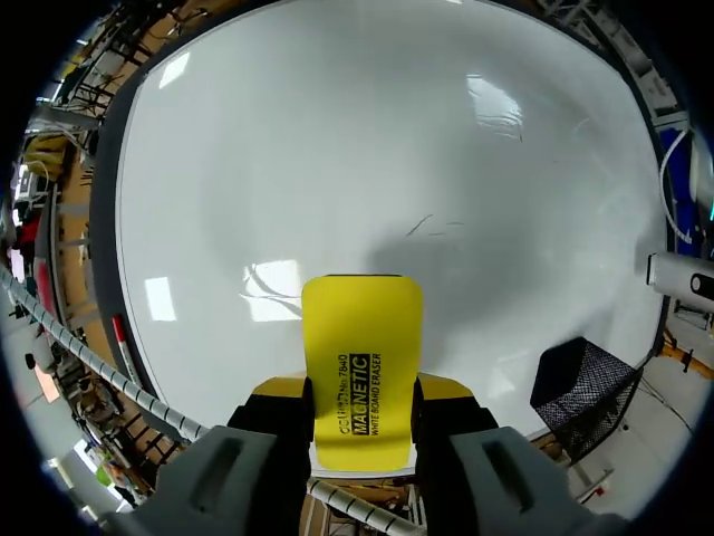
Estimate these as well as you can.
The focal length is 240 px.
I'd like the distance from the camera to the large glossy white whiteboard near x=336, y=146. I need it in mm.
151 mm

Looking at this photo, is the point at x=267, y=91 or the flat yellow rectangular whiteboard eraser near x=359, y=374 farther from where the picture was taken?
the point at x=267, y=91

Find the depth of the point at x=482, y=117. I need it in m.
0.141 m

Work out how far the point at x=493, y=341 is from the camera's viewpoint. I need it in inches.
6.7 in

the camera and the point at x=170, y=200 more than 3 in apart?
yes

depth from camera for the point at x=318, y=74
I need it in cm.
14.1 cm

